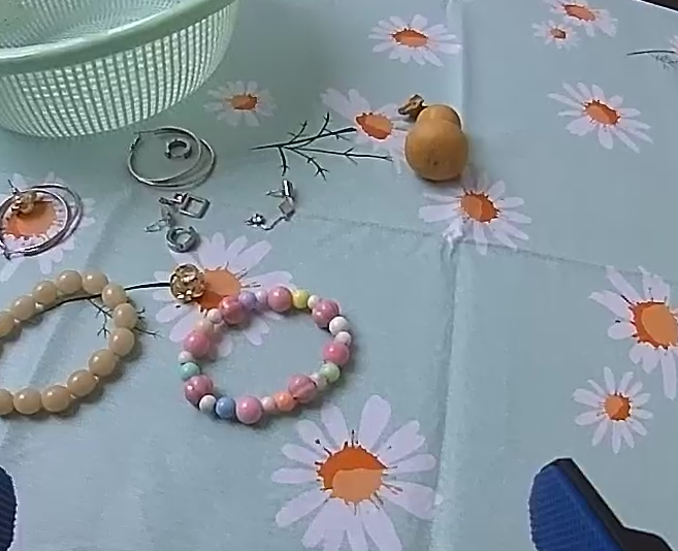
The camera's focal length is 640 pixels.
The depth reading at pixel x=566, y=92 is 38 centimetres.
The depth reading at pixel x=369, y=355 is 25 centimetres.
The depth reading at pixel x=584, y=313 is 27 centimetres.
